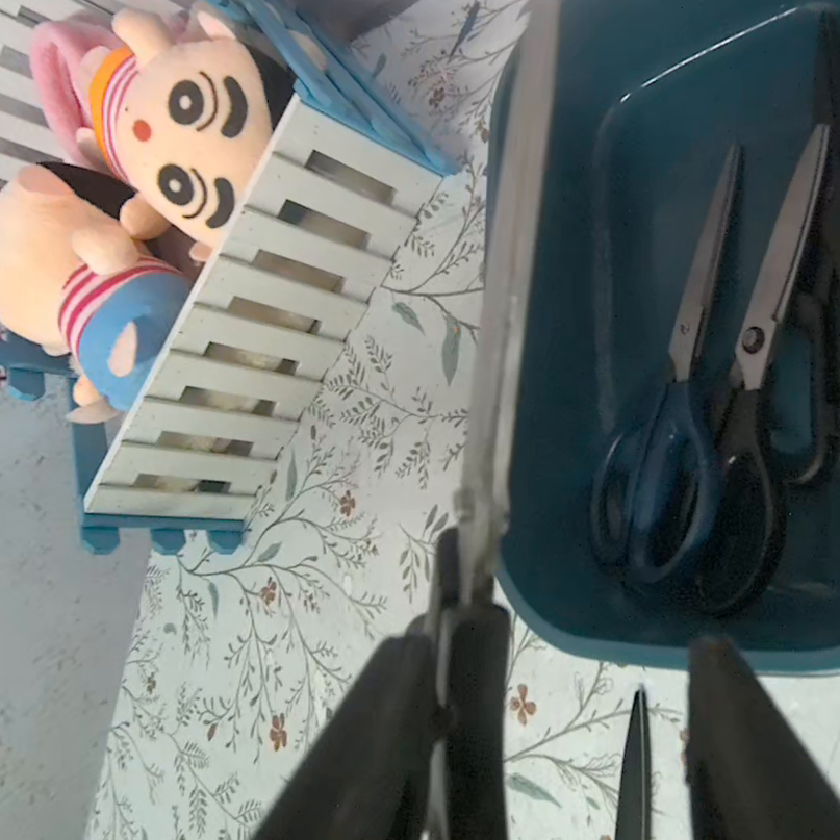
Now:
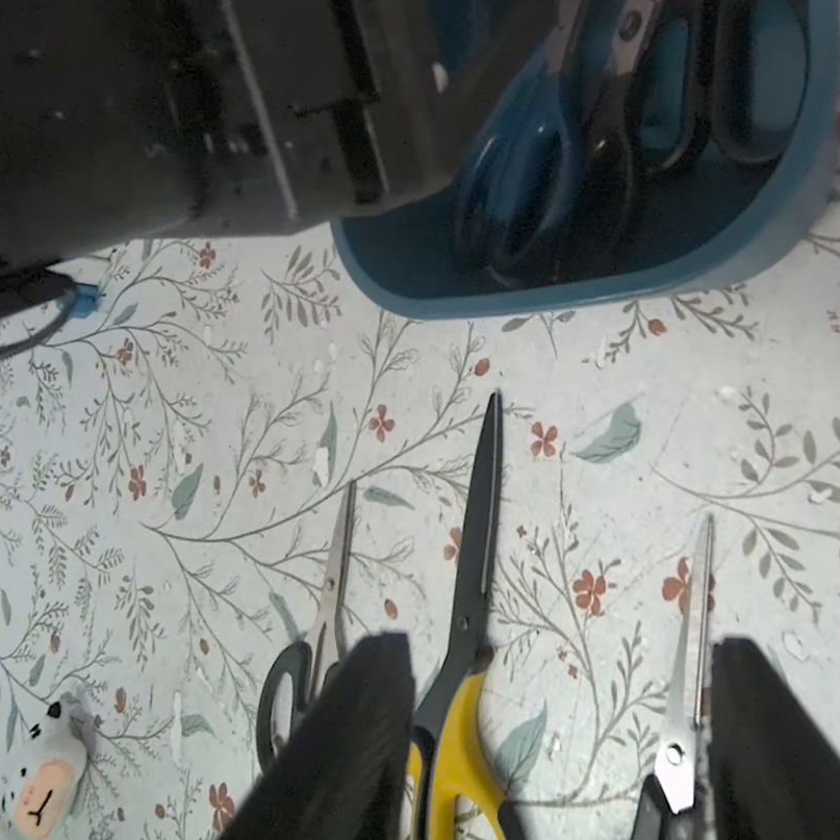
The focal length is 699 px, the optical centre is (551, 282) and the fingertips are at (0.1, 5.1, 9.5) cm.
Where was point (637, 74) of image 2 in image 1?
[764, 387]
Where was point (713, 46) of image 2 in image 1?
[837, 366]
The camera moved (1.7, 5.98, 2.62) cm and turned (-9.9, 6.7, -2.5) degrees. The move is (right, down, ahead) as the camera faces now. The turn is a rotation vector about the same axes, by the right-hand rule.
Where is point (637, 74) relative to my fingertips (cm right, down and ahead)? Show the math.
In image 1: (764, 387)
Lens distortion: small, but non-square pixels can throw off triangulation
Depth ~ 24.2 cm
Right of the camera ~ 3.0 cm
Down from the camera ~ -6.7 cm
Offset = (right, down, depth) - fingertips = (3.0, -6.7, 24.2) - (0.1, 5.1, 9.5) = (2.9, -11.8, 14.7) cm
Between the fingers? no
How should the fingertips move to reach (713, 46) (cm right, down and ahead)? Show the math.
In image 1: (837, 366)
Lens distortion: small, but non-square pixels can throw off triangulation
Depth ~ 23.4 cm
Right of the camera ~ 5.4 cm
Down from the camera ~ -7.4 cm
Offset = (right, down, depth) - fingertips = (5.4, -7.4, 23.4) - (0.1, 5.1, 9.5) = (5.3, -12.5, 13.9) cm
Between the fingers? no
